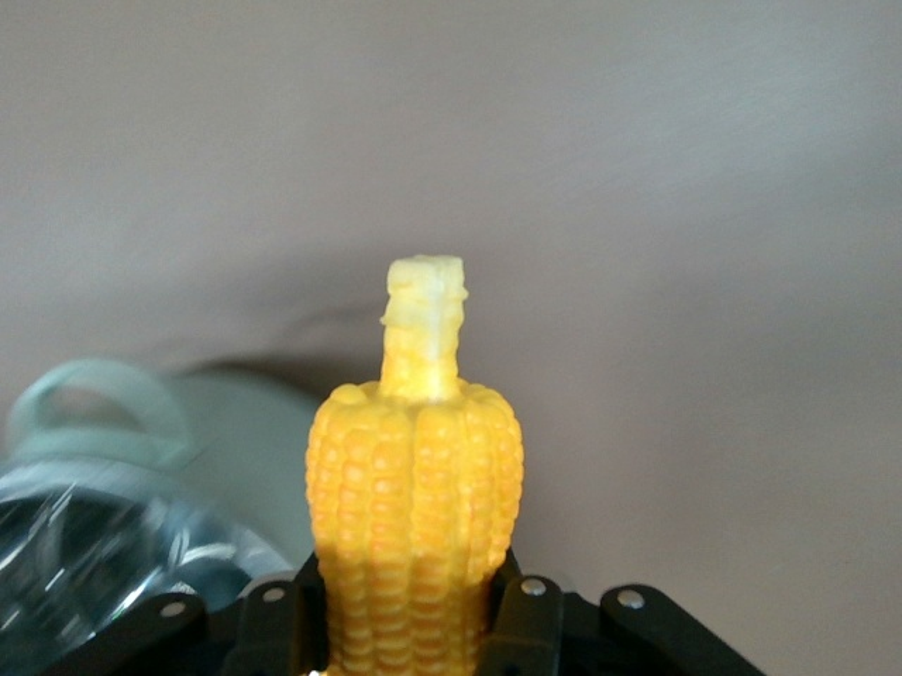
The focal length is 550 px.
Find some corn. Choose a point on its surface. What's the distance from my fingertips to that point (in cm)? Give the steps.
Where the fingertips would meet: at (418, 538), depth ≈ 16.4 cm
Corn: at (415, 454), depth ≈ 11.7 cm
Ahead = object depth - fingertip depth = 11.7 - 16.4 = -4.7 cm
Right of the fingertips ≈ 0.2 cm
Down from the fingertips ≈ -3.5 cm
Total distance = √(ahead² + right² + down²) = √((-4.7)² + 0.2² + (-3.5)²) = 5.9 cm
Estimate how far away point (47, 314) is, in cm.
33.9
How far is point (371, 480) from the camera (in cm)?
11.5
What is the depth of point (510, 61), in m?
0.282
